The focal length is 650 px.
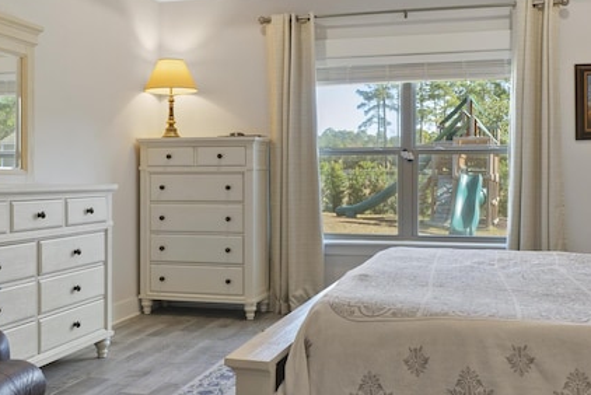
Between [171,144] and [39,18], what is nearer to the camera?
[39,18]

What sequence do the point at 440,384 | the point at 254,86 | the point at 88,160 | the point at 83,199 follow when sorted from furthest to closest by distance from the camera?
the point at 254,86 > the point at 88,160 > the point at 83,199 > the point at 440,384

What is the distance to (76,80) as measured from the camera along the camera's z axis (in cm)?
422

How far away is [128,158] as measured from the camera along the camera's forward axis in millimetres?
4906

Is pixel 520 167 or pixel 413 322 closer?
pixel 413 322

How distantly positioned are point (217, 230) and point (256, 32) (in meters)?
1.62

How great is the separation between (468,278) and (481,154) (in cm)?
265

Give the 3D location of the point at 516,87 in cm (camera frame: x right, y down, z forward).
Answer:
(156, -78, 458)

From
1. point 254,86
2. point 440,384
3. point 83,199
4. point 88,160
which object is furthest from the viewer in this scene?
point 254,86

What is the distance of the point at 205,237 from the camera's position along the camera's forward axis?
4.83 metres

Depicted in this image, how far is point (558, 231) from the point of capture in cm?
450

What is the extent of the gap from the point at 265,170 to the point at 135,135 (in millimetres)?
1042

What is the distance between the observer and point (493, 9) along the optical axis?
15.4 ft

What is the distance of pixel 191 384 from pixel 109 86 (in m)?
2.36

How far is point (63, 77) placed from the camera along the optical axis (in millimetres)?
4085

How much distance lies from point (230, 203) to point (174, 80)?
41.0 inches

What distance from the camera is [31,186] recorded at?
3072 millimetres

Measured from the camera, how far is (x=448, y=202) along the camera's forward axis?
498cm

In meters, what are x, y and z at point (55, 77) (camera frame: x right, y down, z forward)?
(-1.48, -0.74, 4.00)

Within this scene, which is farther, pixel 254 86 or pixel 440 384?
pixel 254 86

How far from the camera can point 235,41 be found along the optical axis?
17.1 ft

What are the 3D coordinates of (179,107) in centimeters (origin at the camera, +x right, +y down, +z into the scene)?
(-96, -75, 537)

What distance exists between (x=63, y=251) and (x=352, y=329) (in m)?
2.00
